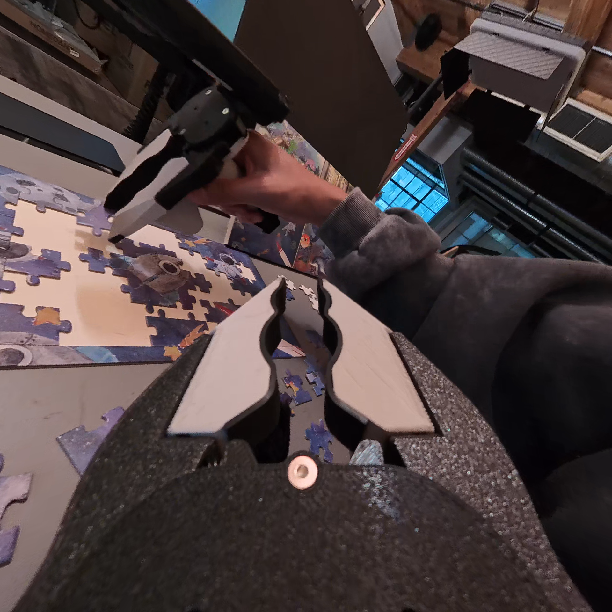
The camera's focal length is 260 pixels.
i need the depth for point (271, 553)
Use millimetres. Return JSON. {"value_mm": 41}
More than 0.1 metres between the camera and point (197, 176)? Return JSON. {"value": true}
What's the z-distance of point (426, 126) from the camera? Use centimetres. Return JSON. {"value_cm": 396.7}
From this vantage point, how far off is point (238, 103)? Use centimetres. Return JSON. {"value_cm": 20.5}
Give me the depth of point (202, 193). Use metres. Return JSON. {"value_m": 0.233}
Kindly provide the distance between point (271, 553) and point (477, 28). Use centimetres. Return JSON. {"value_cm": 103.5}
